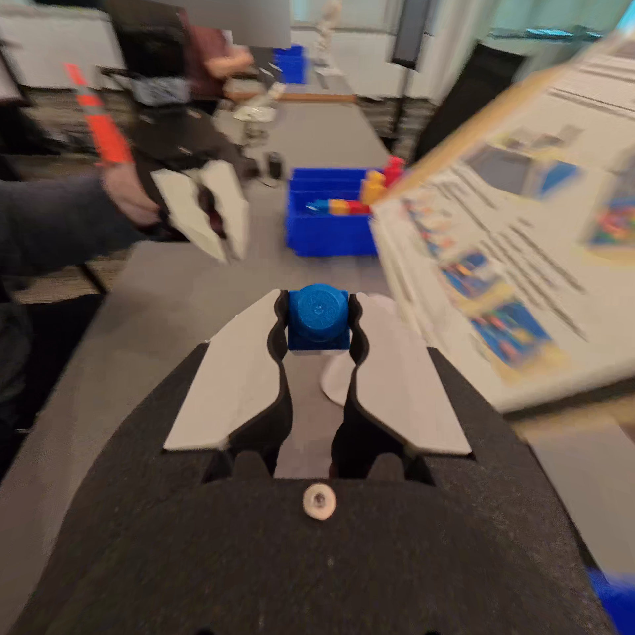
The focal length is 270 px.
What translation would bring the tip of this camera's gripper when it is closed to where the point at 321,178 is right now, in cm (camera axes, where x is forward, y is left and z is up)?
(49.1, -1.0, 32.1)

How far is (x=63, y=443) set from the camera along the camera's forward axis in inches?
12.59

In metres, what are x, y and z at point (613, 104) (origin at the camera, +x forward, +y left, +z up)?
(0.213, -0.236, 0.170)

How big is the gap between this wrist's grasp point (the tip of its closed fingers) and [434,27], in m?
5.75

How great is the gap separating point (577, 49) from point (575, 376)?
249.55 inches

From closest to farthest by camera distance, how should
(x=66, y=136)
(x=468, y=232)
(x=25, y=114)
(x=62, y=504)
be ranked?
(x=468, y=232)
(x=62, y=504)
(x=25, y=114)
(x=66, y=136)

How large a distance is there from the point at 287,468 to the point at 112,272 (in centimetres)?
175.0

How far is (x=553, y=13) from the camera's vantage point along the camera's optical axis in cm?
362.7

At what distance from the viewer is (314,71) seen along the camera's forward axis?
1964 millimetres

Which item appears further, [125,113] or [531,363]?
[125,113]

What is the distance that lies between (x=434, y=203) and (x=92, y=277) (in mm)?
993

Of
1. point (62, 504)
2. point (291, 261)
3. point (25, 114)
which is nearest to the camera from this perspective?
point (62, 504)

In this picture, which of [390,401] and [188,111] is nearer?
[390,401]

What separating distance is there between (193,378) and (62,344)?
0.52m

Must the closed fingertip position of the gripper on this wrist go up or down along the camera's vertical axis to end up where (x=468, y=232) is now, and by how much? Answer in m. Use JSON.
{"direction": "up", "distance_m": 0.069}

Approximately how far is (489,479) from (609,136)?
29.3 cm

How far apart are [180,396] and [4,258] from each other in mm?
495

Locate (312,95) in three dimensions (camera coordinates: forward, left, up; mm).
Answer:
(1560, 28, 1299)

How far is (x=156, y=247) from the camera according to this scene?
0.57 metres

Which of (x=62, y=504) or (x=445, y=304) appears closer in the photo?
(x=445, y=304)

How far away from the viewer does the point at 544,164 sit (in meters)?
0.23

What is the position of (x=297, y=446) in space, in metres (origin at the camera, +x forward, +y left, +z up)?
(0.327, 0.024, -0.159)

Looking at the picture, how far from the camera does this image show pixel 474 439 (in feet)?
0.21

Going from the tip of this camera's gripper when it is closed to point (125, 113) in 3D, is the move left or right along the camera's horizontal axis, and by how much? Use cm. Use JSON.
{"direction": "left", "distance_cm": 240.6}

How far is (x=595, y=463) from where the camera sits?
1.078 ft

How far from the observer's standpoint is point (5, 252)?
14.07 inches

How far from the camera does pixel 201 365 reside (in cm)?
8.3
